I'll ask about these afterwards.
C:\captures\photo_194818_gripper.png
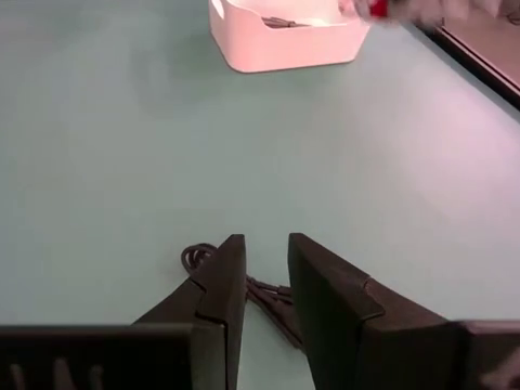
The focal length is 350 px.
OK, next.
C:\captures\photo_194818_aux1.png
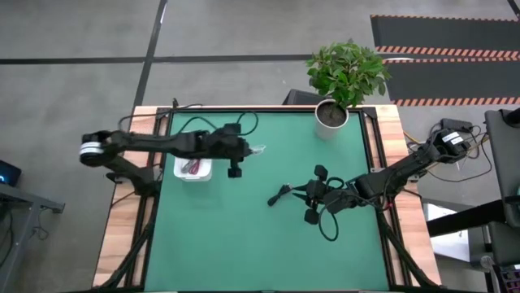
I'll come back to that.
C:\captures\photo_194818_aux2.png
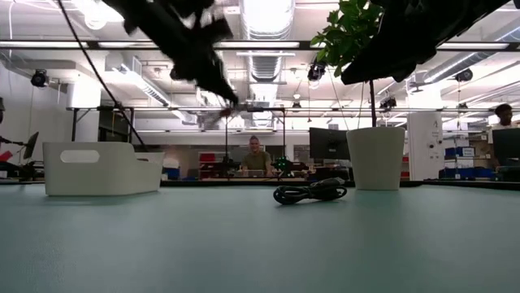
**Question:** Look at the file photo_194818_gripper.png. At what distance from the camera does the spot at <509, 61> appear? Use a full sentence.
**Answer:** The spot at <509, 61> appears at a camera distance of 237.4 centimetres.

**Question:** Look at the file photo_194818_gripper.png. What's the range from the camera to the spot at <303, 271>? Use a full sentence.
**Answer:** The camera's distance to the spot at <303, 271> comes out to 9.1 centimetres.

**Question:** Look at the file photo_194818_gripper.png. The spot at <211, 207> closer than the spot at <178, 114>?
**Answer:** yes

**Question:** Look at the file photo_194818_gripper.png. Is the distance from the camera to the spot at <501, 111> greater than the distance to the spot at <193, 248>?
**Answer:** yes

